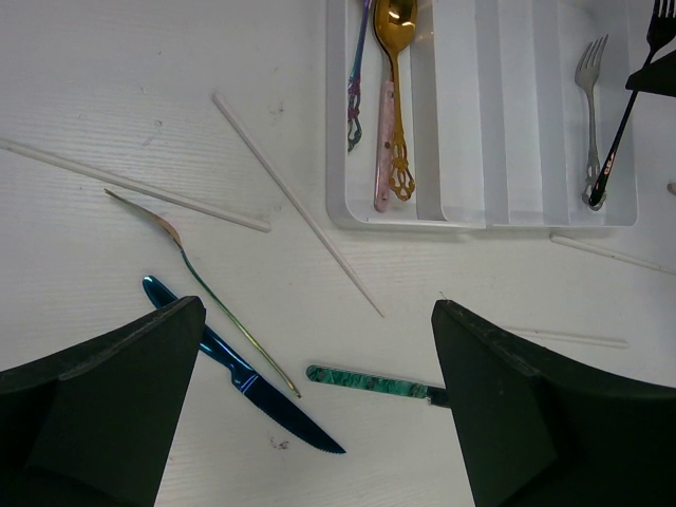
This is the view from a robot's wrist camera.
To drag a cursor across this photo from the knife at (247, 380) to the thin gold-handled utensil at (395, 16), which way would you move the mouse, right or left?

Right.

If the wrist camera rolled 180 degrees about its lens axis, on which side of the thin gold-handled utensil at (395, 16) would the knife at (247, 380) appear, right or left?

Right.

